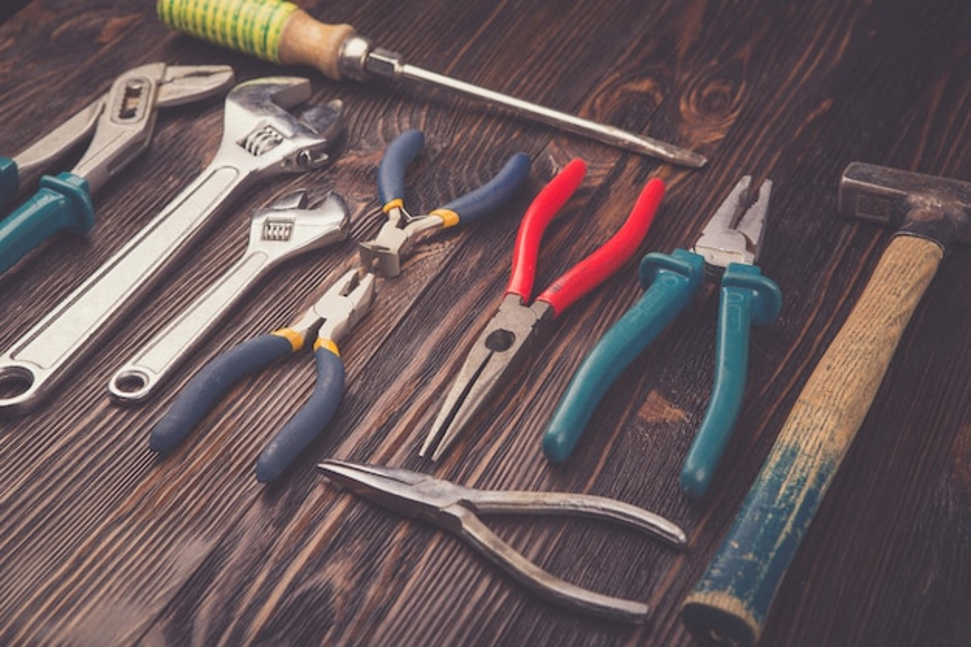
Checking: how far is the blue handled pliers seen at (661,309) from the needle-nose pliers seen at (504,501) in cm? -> roughly 10.1cm
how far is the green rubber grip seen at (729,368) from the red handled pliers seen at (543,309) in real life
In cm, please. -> roughly 8.1cm
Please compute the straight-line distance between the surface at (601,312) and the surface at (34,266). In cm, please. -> roughly 23.3cm
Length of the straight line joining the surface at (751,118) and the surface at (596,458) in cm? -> roughly 22.2cm
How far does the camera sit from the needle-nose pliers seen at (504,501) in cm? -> roughly 62.6cm
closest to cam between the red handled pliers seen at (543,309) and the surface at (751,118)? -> the red handled pliers seen at (543,309)
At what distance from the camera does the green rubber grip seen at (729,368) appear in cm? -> roughly 64.6cm
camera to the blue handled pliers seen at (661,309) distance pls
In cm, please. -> roughly 67.2cm
